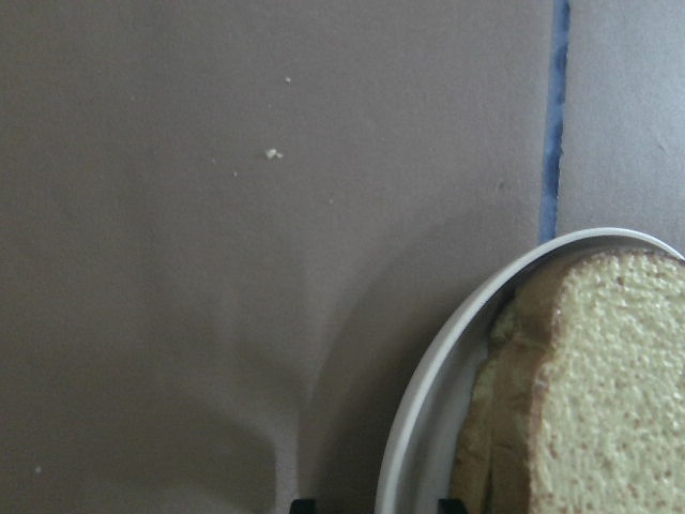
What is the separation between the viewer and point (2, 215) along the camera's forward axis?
0.128 metres

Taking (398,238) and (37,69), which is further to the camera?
(398,238)

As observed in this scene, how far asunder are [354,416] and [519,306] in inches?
2.69

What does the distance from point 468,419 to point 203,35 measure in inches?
5.75

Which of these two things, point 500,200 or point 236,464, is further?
point 500,200

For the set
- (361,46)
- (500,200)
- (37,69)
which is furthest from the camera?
(500,200)

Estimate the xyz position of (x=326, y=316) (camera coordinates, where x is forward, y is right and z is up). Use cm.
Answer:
(17.0, -0.5, -2.0)

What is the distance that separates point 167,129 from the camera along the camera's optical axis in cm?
14.5

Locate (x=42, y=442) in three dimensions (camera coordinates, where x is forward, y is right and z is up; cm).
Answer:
(13.4, -8.1, -5.0)

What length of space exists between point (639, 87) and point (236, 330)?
22.1 cm

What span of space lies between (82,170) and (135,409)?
69 mm

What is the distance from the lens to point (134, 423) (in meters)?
0.144

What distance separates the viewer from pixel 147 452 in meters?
0.146

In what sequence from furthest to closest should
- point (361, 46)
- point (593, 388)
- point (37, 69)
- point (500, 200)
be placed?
1. point (500, 200)
2. point (361, 46)
3. point (593, 388)
4. point (37, 69)

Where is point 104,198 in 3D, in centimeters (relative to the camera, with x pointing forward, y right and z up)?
(13.9, -6.6, 1.7)

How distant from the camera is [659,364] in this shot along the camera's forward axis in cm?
16.2

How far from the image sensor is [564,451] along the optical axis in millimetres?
142

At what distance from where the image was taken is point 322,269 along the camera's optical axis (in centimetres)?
16.9

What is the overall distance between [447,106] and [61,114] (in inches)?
5.10

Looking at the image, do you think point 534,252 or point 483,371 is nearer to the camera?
point 483,371

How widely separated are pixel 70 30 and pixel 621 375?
19.0cm

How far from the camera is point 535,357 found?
0.150 meters

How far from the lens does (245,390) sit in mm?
158
